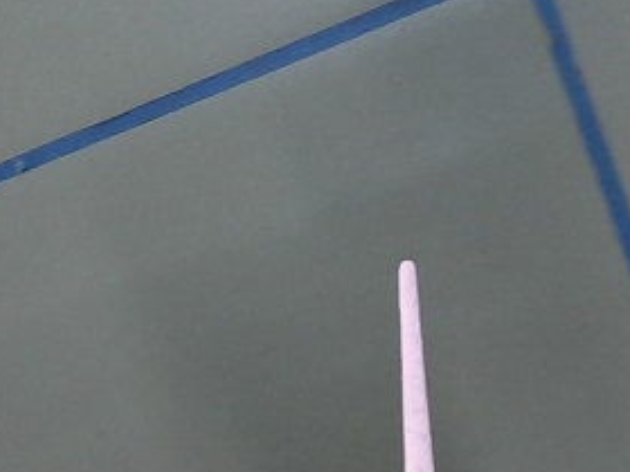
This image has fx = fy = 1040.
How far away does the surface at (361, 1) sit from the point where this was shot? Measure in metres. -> 0.530
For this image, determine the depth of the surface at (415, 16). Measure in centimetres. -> 52.2
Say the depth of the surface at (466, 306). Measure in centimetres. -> 49.9
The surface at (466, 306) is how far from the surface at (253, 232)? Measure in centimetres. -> 11.6
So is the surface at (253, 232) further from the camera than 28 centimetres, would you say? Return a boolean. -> True
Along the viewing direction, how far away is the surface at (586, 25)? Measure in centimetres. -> 49.9
